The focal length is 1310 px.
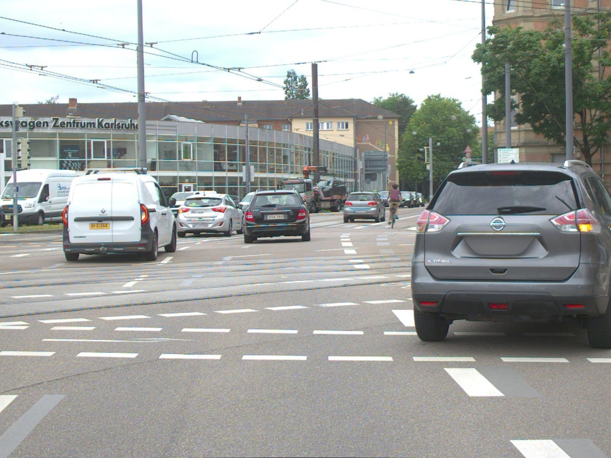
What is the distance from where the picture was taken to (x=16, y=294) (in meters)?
17.0

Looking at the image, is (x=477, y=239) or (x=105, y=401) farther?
(x=477, y=239)

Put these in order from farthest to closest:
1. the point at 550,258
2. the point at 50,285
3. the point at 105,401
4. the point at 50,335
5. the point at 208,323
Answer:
the point at 50,285 > the point at 208,323 > the point at 50,335 > the point at 550,258 > the point at 105,401

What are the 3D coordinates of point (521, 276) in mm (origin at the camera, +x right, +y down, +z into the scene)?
(1799, 395, 10899)

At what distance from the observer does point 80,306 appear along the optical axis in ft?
49.8

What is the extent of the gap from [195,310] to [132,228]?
1044 centimetres

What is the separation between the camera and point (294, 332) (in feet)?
42.9

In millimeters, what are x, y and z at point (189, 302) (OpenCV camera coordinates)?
(-1417, 885, 15916)

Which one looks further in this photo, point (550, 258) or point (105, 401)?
point (550, 258)

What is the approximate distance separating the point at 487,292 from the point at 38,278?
11615mm

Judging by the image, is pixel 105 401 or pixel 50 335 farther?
pixel 50 335

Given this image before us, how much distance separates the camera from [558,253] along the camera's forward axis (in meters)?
10.9

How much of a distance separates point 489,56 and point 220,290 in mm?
55624

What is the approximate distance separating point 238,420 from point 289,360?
2.76 metres

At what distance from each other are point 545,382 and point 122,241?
16.0 metres

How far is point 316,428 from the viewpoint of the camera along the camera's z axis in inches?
321

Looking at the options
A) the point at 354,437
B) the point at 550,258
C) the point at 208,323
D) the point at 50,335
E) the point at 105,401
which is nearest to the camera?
the point at 354,437

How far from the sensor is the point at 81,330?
12.9 meters

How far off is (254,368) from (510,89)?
63.0 m

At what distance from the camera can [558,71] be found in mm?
66722

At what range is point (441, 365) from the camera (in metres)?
10.9

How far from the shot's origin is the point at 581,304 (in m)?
10.8

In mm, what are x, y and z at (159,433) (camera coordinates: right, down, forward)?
(-880, 1222, 7860)
